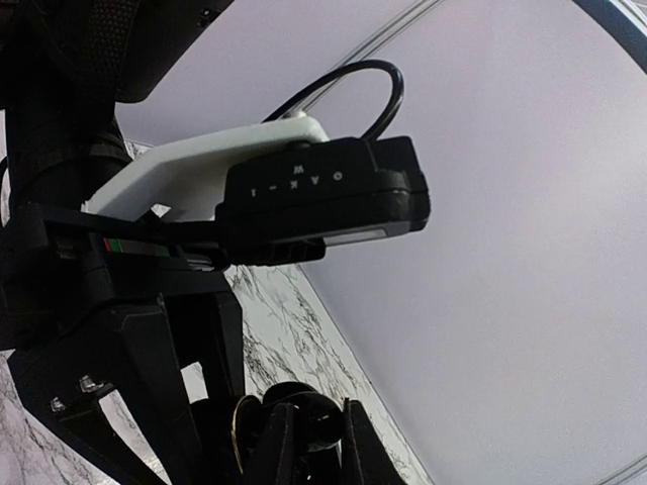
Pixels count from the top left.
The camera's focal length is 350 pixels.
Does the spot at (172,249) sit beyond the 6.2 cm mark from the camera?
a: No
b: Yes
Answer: b
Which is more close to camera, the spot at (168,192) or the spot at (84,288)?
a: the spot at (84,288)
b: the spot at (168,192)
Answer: a
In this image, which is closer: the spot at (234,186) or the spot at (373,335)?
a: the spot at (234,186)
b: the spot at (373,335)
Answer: a
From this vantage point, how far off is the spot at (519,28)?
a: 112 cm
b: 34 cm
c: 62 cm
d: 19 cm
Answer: c
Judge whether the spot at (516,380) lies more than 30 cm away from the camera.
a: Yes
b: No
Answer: a
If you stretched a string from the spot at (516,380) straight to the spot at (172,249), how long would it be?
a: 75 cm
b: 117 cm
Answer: a
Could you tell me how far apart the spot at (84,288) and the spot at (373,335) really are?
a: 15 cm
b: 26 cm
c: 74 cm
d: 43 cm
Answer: c
